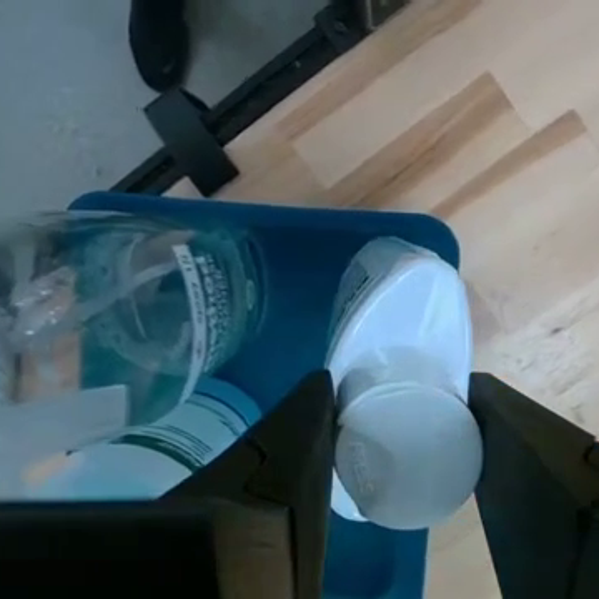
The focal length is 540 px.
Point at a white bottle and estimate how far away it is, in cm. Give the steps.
Location: (411, 283)
Edge pixels: (336, 385), (469, 381)
Size in the image = sqrt((469 - 336)**2 + (385 - 381)**2) = 133 px
Physical size ~ 2.5 cm
Depth = focal length * physical size / size in the image = 540 * 2.5 / 133 = 10.2 cm
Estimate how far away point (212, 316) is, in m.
0.208
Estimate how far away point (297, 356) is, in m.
0.323
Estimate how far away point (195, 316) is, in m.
0.192
